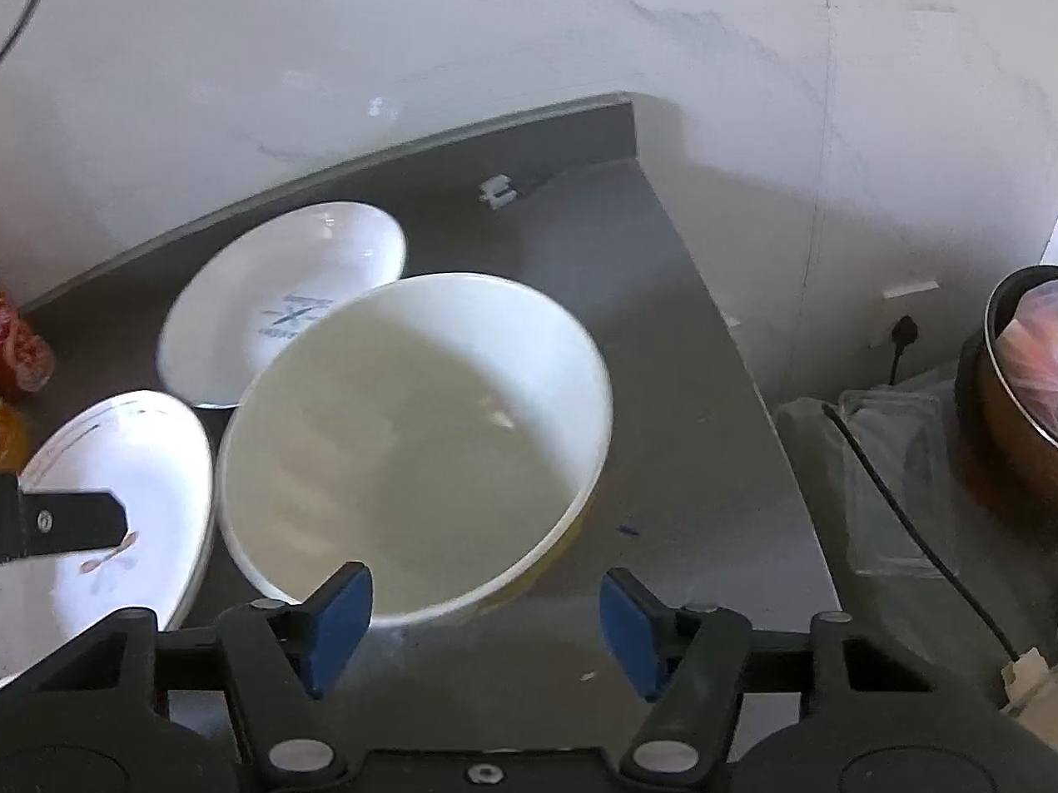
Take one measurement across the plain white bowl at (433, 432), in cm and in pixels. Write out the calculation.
Real size ≈ 13.7 cm
Opposite edges: (253, 584), (579, 323)
Apparent size = sqrt((579 - 253)^2 + (584 - 323)^2) = 418 px
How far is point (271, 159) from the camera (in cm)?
36.5
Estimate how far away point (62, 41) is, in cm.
26.2
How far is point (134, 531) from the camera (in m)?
0.30
